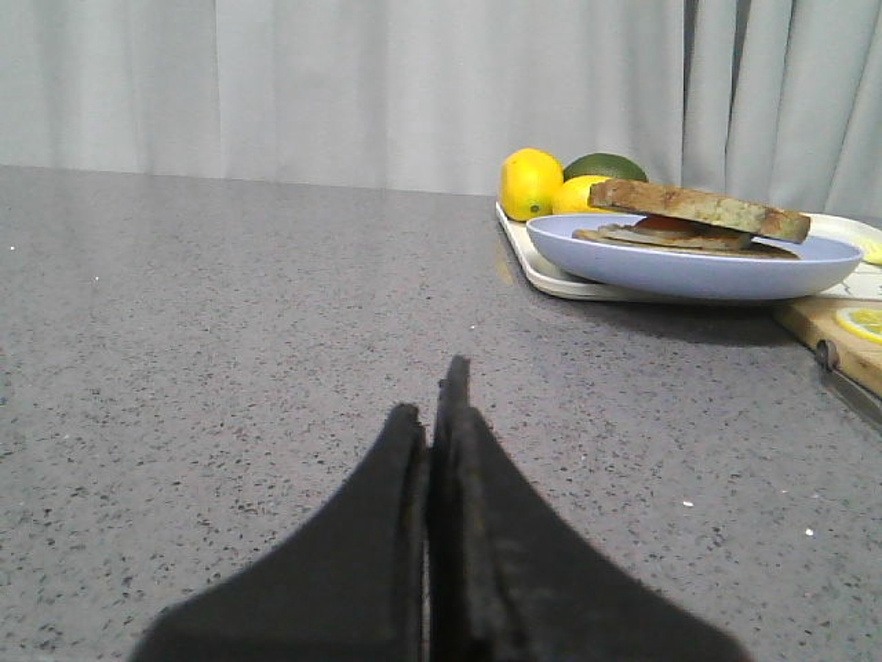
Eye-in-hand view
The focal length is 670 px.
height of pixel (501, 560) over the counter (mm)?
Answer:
110 mm.
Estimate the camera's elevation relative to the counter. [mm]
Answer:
160 mm.
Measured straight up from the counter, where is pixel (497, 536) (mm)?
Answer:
109 mm.
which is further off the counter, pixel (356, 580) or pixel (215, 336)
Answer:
Pixel (356, 580).
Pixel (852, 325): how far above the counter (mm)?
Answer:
20 mm.
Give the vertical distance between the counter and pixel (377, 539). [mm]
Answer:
109 mm.
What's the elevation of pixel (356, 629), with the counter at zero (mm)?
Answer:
114 mm.
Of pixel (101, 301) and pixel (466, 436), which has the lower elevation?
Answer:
Pixel (101, 301).
